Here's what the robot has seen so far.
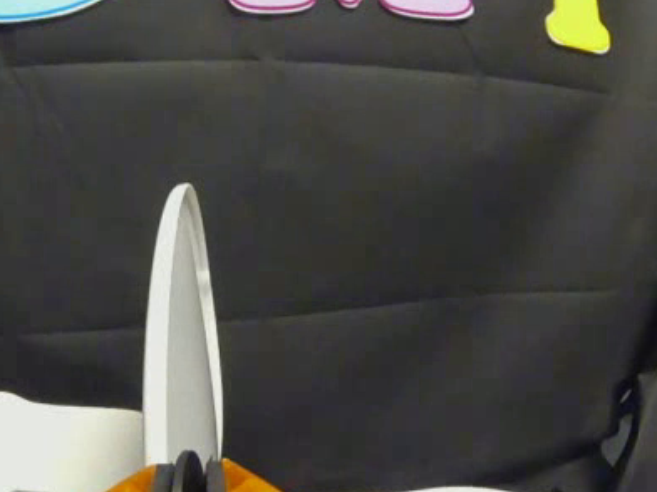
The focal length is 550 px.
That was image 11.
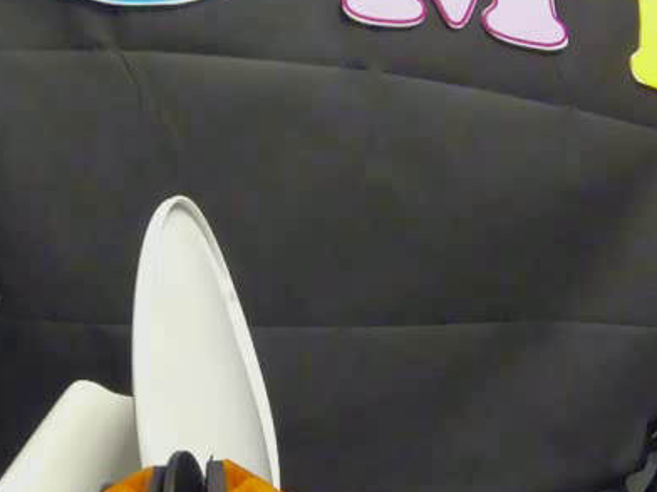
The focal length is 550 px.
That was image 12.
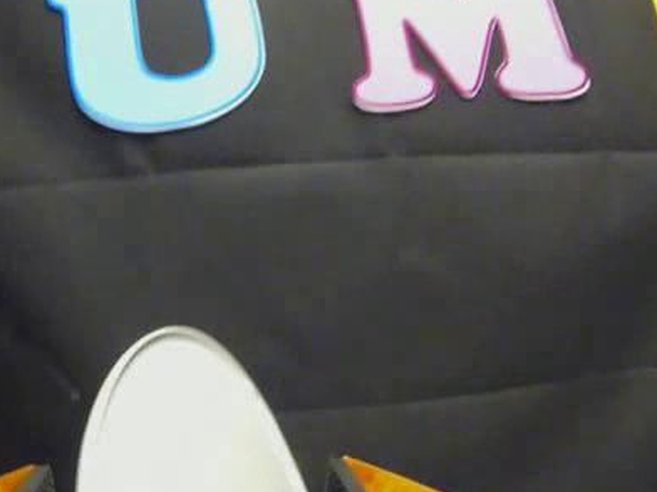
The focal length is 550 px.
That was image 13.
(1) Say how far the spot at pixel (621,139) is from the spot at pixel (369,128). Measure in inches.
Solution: 16 inches
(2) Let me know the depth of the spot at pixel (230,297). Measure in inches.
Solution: 30 inches
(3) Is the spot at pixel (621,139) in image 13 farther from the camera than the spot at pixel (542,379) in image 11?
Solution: Nope
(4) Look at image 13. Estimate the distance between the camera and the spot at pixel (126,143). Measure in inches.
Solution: 29 inches
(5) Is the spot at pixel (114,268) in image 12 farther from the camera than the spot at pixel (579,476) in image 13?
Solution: Nope
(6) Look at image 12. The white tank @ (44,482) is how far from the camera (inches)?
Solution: 13 inches
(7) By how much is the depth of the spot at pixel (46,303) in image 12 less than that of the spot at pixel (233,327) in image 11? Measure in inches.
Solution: 4 inches
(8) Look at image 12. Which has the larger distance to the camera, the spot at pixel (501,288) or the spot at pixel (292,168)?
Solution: The spot at pixel (501,288)
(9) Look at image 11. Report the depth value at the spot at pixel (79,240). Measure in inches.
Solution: 26 inches
